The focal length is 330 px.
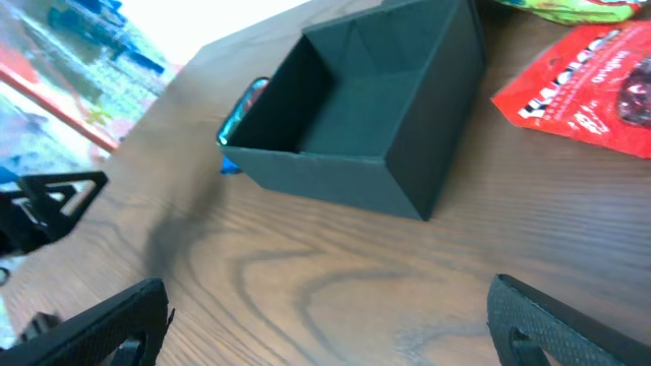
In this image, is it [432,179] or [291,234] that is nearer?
[432,179]

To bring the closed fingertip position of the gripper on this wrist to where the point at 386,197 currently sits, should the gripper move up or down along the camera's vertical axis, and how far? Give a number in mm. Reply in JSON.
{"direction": "up", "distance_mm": 23}

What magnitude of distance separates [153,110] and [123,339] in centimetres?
90.9

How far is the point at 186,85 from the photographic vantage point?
822 millimetres

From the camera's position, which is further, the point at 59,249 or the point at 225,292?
the point at 59,249

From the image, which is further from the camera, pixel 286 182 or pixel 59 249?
pixel 59 249

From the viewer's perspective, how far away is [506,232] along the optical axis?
0.216 m

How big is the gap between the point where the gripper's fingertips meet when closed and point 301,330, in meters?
0.182

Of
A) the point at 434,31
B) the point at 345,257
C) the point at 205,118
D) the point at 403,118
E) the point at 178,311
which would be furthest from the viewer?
the point at 205,118

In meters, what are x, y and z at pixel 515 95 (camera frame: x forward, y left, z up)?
(0.248, -0.146, 0.065)

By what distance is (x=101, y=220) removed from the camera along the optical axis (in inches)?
24.43

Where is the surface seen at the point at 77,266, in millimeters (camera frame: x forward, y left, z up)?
(557, 417, -146)

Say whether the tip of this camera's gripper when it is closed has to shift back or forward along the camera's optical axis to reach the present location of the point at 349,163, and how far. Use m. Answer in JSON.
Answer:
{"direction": "forward", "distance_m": 0.119}

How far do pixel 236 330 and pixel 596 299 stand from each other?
261 mm

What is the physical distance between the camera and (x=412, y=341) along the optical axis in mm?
209

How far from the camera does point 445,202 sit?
0.830ft

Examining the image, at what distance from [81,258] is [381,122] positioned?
56.3 cm

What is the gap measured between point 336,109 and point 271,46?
333 mm

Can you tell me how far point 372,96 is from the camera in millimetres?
378

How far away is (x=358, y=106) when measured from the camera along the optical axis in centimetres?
38.1

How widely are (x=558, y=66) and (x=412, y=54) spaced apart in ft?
0.451

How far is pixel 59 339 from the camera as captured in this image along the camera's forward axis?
61 mm

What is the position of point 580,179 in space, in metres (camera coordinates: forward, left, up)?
(0.210, -0.166, 0.001)

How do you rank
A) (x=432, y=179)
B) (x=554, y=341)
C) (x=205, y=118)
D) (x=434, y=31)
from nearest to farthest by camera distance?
(x=554, y=341)
(x=432, y=179)
(x=434, y=31)
(x=205, y=118)

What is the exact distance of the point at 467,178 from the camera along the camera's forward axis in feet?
0.835

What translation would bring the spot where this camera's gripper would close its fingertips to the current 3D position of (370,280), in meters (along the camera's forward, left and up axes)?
(0.155, -0.037, -0.040)

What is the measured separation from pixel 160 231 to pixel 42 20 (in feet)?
3.830
